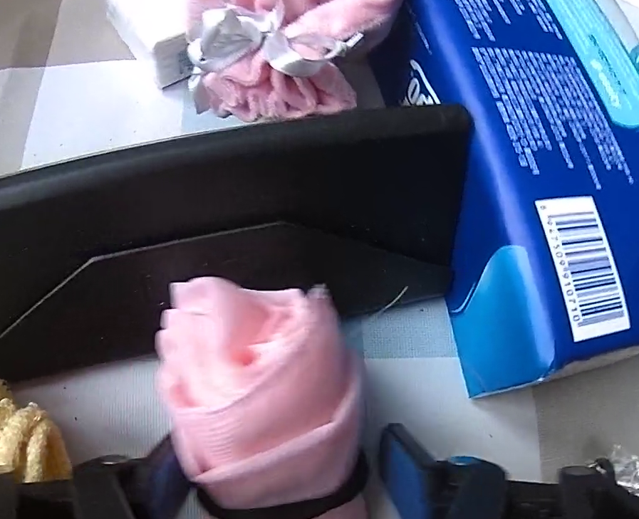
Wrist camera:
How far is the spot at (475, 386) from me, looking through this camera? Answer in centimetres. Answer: 16.3 cm.
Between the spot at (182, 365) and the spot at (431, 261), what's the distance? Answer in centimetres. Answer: 8.6 cm.
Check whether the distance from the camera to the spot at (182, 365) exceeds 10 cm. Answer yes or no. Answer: Yes.
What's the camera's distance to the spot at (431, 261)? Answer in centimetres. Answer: 16.8 cm.
